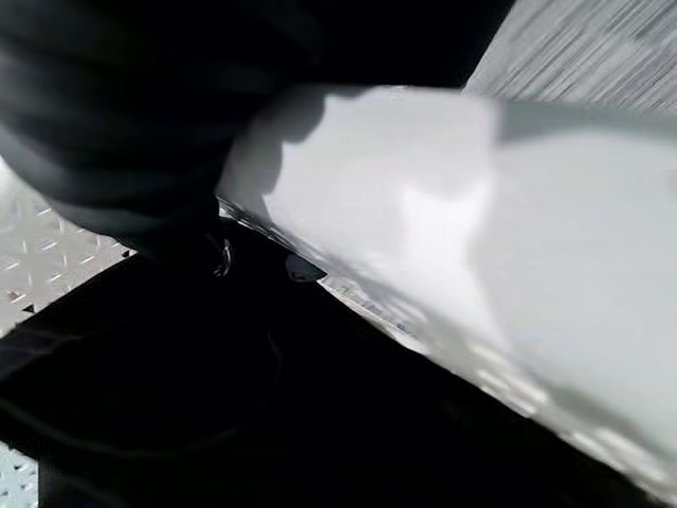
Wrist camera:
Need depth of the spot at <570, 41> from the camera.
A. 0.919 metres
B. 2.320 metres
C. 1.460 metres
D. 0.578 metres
D

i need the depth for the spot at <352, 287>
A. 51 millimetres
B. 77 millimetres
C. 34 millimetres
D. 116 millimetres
B

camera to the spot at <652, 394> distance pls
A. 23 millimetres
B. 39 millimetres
B

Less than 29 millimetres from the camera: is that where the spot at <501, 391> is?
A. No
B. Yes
A

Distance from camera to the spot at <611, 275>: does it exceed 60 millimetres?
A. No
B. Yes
A

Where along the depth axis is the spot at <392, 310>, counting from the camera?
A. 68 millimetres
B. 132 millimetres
A

